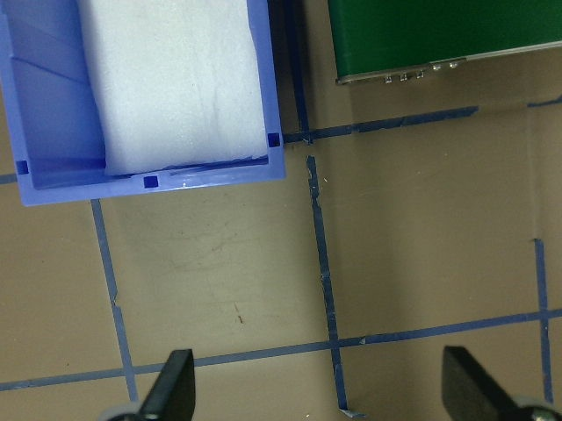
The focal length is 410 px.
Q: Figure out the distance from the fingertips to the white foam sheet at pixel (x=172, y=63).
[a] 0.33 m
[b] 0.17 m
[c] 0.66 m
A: a
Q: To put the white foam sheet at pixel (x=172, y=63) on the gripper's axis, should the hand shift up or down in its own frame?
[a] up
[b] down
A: a
